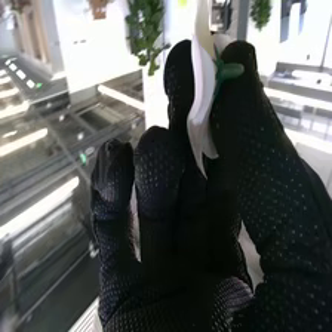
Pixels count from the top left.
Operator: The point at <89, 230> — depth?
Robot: Looks like 266.6 centimetres.
